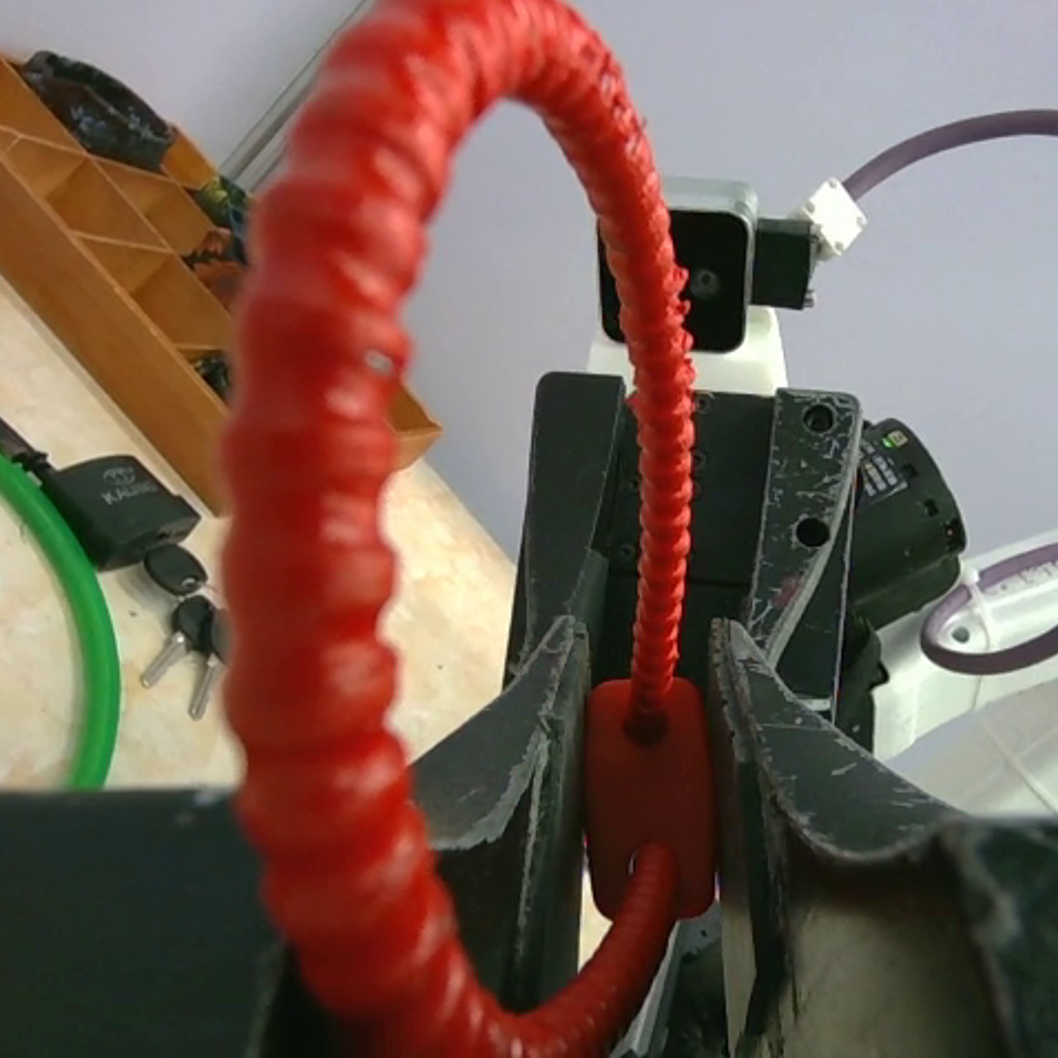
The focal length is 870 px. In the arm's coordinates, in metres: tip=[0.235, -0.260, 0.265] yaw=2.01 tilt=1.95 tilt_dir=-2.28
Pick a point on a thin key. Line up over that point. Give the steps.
Thin key: pixel (191, 620)
Where the gripper would land: below the picture
Offset right in the picture ≈ -0.087 m
Offset up in the picture ≈ 0.242 m
Picture right, in the arm's axes = (cos(yaw), sin(yaw)) = (cos(2.01), sin(2.01)) = (-0.425, 0.905)
Picture up, in the arm's axes = (-sin(yaw), cos(yaw)) = (-0.905, -0.425)
Move = offset right × picture right + offset up × picture up = -0.087 × (-0.425, 0.905) + 0.242 × (-0.905, -0.425) = (-0.182, -0.182) m
Target = tip + move = (0.235, -0.260) + (-0.182, -0.182) = (0.053, -0.442) m
Length of the move = √((-0.182)² + (-0.182)²) = 0.257 m
Lined up already (within 0.02 m)? 0.257 ≥ 0.02, so no
